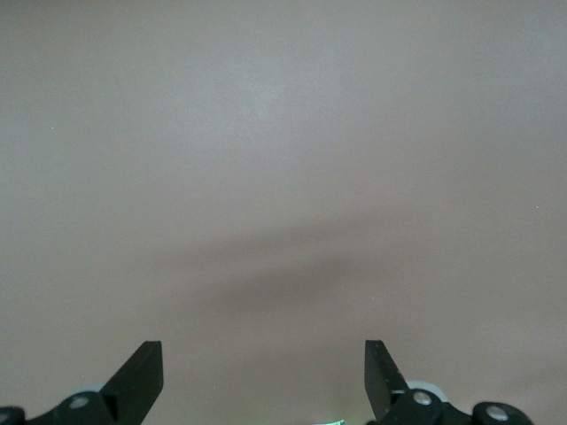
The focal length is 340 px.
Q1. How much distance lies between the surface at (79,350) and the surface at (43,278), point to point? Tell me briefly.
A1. About 14.6cm, straight-line.

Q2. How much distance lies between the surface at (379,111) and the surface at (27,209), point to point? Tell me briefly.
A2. About 61.1cm, straight-line.

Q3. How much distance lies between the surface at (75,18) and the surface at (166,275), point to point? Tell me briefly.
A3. About 43.0cm, straight-line.

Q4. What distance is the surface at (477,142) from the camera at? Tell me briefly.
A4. Close to 58.9cm.

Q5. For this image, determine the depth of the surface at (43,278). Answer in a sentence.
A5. I'd estimate 59.2cm.

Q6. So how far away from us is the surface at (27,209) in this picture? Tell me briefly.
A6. Estimated at 56.9cm.

